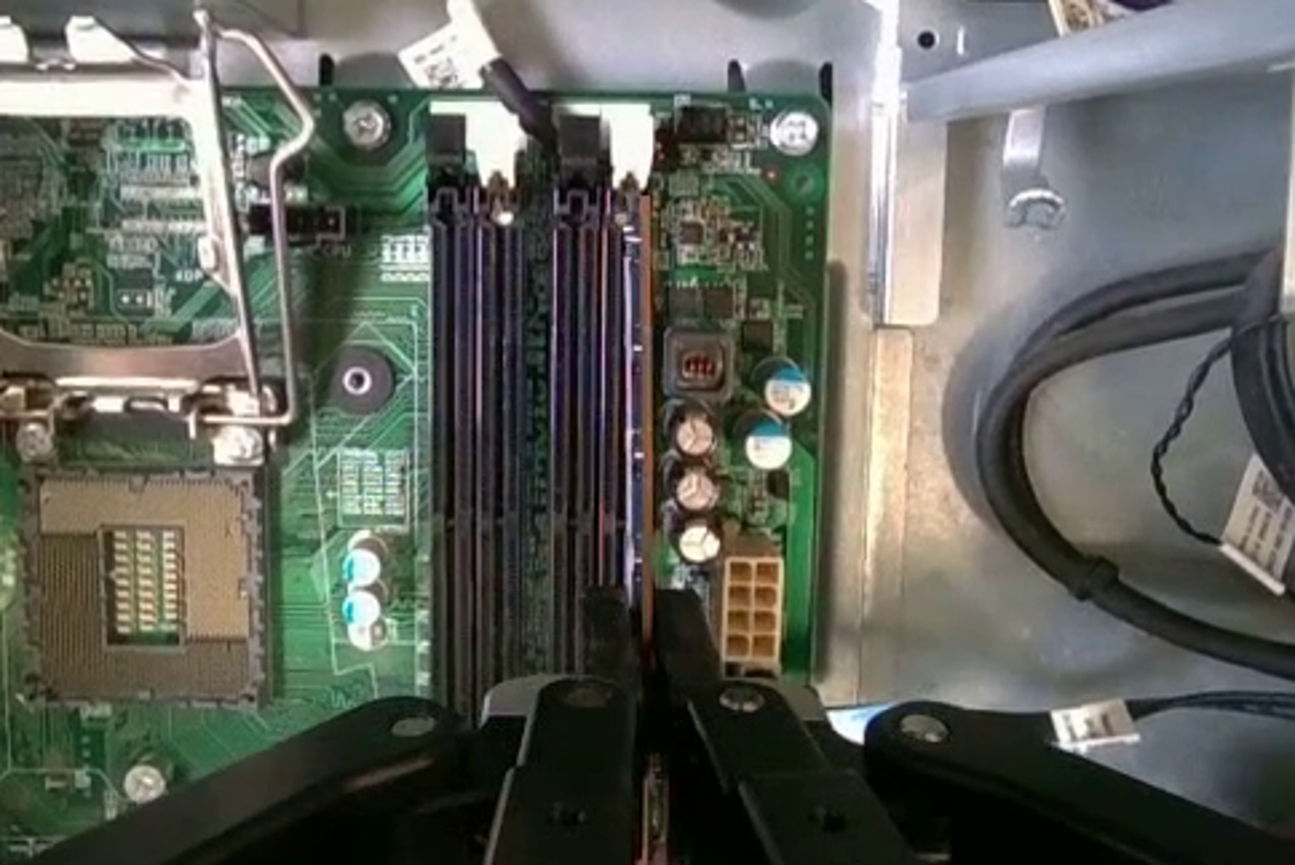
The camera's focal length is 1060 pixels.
Prompt: Going by the photo, to move the ram to where the open processor socket is, would you go right or left?
Response: left

Prompt: Is the open processor socket less wide than 7.5 cm?
Response: yes

Prompt: Down or up in the picture: which way must the open processor socket go to end up at the ram?
Response: up

